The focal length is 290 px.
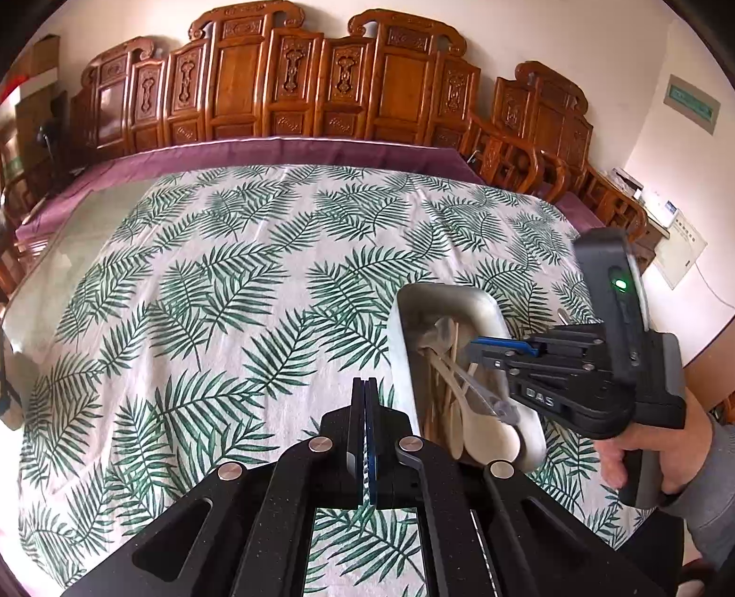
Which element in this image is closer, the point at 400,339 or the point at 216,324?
the point at 400,339

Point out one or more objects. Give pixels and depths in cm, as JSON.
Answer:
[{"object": "metal tray", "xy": [492, 304], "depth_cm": 30.8}]

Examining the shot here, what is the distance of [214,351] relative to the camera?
10.69 inches

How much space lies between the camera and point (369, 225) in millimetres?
460

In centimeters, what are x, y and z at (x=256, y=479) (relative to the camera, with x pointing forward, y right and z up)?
(6.3, -3.0, -4.9)

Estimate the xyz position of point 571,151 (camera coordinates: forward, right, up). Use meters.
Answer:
(1.176, 1.143, 0.847)

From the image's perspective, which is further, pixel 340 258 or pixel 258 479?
pixel 340 258

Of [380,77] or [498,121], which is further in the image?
[498,121]

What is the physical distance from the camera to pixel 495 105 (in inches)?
41.64

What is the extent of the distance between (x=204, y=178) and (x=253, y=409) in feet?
1.699

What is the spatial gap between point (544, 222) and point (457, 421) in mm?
609

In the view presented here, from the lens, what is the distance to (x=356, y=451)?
0.073m

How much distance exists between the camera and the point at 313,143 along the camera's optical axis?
0.993 metres

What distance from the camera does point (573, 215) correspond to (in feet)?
3.146

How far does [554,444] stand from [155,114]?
1667 millimetres

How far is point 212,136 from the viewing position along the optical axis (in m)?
0.997

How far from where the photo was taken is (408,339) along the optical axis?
0.316 metres

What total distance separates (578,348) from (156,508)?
1.231ft
